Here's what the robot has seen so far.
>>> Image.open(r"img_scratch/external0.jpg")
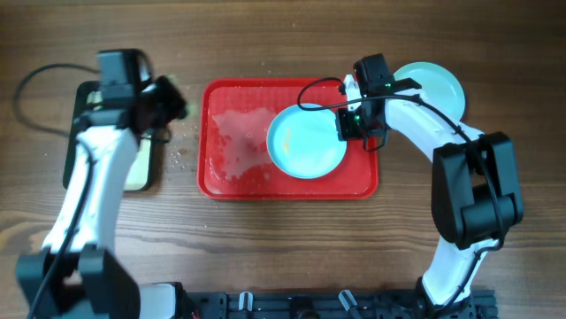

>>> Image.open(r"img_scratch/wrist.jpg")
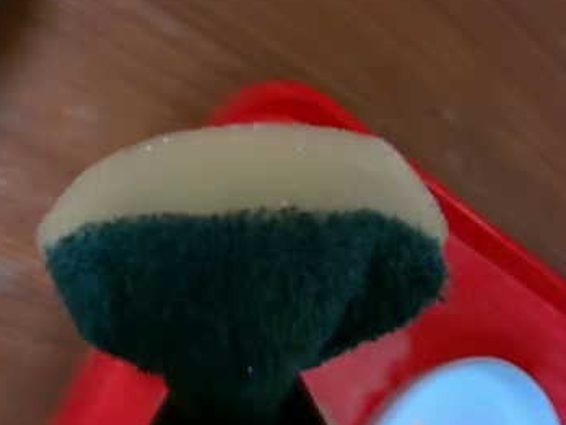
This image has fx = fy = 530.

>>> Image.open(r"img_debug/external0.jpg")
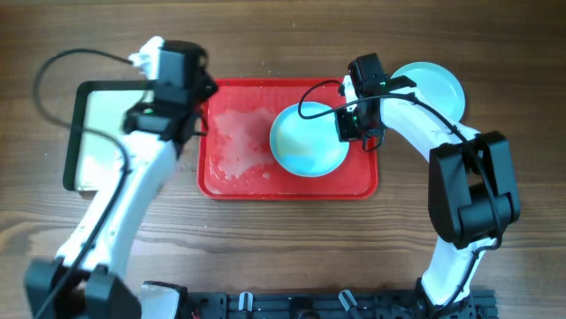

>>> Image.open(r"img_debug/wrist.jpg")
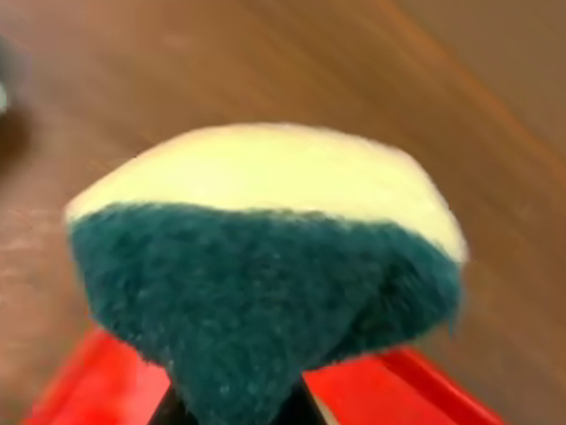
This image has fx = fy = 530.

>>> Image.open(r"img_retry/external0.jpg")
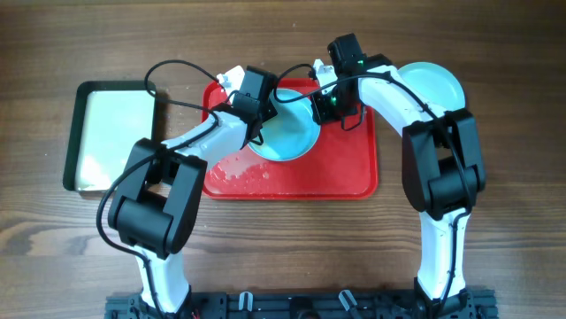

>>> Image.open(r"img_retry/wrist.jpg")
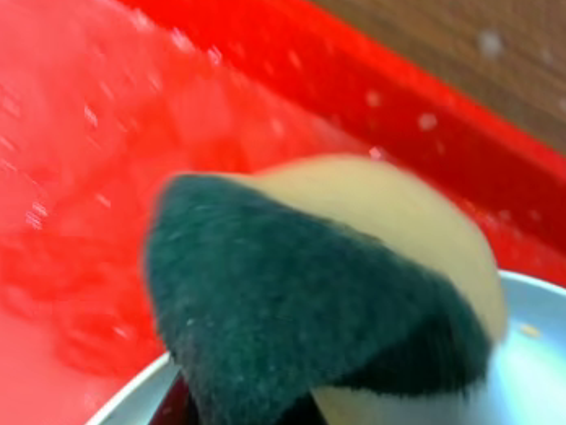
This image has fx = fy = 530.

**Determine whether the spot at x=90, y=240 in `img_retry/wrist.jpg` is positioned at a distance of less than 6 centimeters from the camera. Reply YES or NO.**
NO

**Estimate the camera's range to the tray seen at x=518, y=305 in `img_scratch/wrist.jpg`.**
37.5 centimeters

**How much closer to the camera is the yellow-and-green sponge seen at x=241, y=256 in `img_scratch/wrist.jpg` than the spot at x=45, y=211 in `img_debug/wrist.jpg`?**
21.1 centimeters

